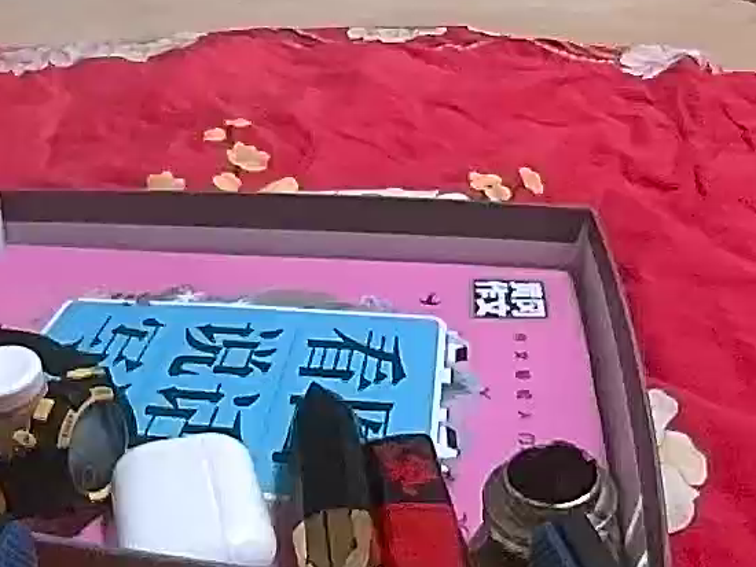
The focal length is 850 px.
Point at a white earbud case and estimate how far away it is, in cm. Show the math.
Pixel: (191, 499)
Edges: (112, 500), (265, 500)
Span in pixels = 265 − 112 = 153 px
Real span ≈ 4.5 cm
Distance = focal length × real span ÷ span in pixels = 850 × 4.5 ÷ 153 = 25.0 cm
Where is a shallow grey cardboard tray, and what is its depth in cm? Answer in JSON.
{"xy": [628, 352], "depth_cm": 27.3}
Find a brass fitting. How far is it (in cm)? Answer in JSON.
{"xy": [553, 482], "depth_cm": 21.0}
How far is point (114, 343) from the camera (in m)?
0.35
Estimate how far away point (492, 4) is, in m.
0.89
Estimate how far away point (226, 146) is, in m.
0.49
